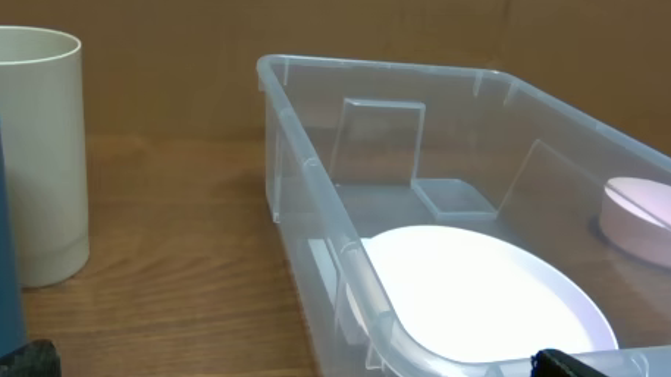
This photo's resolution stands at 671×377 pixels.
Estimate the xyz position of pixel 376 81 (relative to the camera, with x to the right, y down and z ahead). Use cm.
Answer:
(4.0, -10.7, 48.2)

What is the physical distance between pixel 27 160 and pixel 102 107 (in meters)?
0.30

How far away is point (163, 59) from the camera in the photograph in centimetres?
54.5

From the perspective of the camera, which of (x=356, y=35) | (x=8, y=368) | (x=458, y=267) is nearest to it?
(x=8, y=368)

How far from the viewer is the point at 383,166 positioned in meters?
0.54

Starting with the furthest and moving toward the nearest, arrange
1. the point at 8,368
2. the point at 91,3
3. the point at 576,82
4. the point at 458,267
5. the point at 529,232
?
the point at 576,82, the point at 91,3, the point at 529,232, the point at 458,267, the point at 8,368

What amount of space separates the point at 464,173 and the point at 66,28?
0.47 meters

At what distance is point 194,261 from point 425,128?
11.12 inches

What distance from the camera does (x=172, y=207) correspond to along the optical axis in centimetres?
44.9

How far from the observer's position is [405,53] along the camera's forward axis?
0.61 m

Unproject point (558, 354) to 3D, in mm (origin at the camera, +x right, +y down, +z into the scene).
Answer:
(42, 31, 92)

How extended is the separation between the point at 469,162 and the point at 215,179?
0.28m

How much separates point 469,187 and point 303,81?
0.744 feet

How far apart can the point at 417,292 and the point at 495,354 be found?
0.07 m

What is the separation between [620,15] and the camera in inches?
25.53

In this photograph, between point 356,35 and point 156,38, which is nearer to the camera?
point 156,38

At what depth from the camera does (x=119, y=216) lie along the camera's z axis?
42.3 centimetres

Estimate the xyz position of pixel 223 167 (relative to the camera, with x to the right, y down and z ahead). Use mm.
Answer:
(-127, -23, 535)

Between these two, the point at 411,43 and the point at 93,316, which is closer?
the point at 93,316

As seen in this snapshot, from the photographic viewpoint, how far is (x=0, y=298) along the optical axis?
209 mm

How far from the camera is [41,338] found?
0.955 ft

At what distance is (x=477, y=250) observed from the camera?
0.41 metres
